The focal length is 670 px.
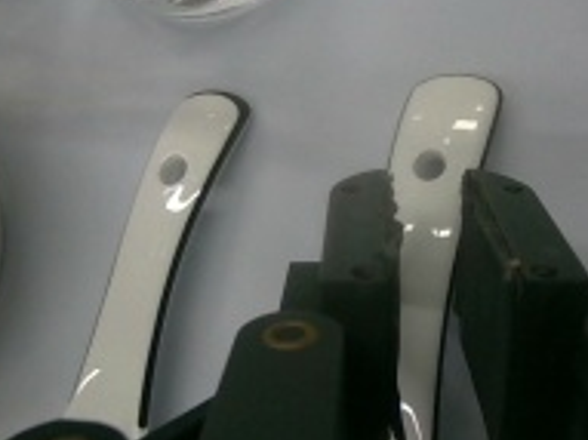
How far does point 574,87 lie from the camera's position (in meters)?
0.12

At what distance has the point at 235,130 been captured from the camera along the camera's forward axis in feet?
0.46

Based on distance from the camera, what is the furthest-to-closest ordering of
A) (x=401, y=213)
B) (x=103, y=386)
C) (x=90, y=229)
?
(x=90, y=229) > (x=103, y=386) > (x=401, y=213)

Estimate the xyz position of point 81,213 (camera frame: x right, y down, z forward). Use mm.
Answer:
(-49, -2, 162)

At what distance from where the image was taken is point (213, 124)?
14.2 centimetres

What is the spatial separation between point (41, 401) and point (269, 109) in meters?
0.08

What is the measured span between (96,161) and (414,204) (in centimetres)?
9.0

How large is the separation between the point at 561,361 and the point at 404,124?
0.07 meters

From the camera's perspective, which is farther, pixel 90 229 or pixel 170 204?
pixel 90 229

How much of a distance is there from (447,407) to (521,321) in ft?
0.10

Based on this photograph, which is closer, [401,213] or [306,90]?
[401,213]

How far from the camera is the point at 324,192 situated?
0.447 ft

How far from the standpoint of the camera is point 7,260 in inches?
6.70

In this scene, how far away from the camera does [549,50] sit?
0.12 m

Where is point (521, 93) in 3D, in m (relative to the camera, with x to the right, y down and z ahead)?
(0.043, -0.024, 0.122)

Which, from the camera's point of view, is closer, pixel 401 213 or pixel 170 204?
pixel 401 213

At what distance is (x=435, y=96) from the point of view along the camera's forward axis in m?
0.12

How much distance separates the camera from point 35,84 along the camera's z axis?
174mm

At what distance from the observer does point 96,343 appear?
140mm

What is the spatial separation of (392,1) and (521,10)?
0.03 meters

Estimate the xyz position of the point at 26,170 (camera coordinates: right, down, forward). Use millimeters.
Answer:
(-65, -12, 171)

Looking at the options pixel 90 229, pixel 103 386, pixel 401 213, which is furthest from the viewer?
pixel 90 229

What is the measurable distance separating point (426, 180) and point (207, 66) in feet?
0.22
